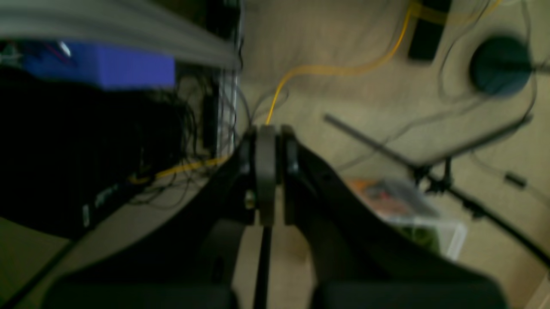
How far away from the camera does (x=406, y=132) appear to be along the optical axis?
866 mm

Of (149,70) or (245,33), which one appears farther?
(245,33)

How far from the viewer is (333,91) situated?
2.719 feet

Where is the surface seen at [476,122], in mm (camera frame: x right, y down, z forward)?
(727, -116, 846)

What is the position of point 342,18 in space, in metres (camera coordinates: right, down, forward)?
(0.215, -0.440, 0.755)

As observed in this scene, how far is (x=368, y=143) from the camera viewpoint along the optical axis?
885mm

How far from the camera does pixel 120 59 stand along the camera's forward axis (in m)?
0.237

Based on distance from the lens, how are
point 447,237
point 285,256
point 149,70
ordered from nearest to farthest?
point 149,70, point 447,237, point 285,256

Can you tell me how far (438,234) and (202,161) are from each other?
82.9cm

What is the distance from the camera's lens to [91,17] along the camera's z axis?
0.686ft

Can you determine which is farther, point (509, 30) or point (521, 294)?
point (521, 294)

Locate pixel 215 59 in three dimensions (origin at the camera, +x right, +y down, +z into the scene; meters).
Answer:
(-0.141, -0.223, 0.551)

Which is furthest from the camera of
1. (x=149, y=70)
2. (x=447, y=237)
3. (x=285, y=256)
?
(x=285, y=256)

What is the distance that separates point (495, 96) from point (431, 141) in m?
0.251

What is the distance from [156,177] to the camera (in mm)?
739

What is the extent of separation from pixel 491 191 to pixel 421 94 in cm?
51.2

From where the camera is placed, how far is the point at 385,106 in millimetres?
839

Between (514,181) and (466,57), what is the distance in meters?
0.530

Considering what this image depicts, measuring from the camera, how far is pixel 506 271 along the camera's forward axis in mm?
1062

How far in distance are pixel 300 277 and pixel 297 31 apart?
1.035m

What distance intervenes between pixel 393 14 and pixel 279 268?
1.093m

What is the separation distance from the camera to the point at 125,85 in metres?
0.247

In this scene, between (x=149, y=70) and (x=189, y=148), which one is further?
(x=189, y=148)
